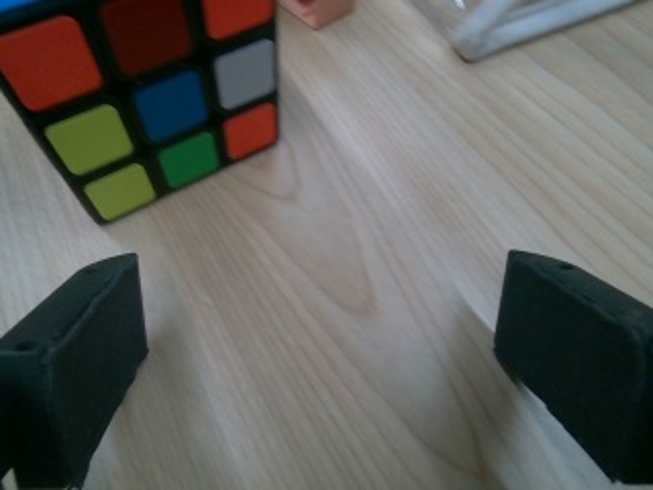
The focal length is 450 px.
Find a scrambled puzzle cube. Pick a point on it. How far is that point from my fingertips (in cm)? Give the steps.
Where the fingertips would meet: pixel (316, 271), depth ≈ 11.2 cm
Scrambled puzzle cube: pixel (135, 78), depth ≈ 9.0 cm
Ahead = object depth − fingertip depth = 9.0 − 11.2 = -2.2 cm
Right of the fingertips ≈ -3.8 cm
Down from the fingertips ≈ -4.0 cm
Distance = √(ahead² + right² + down²) = √((-2.2)² + (-3.8)² + (-4.0)²) = 5.9 cm
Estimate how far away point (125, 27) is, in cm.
8.1
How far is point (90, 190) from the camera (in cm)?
10.6
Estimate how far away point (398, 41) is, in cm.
15.2
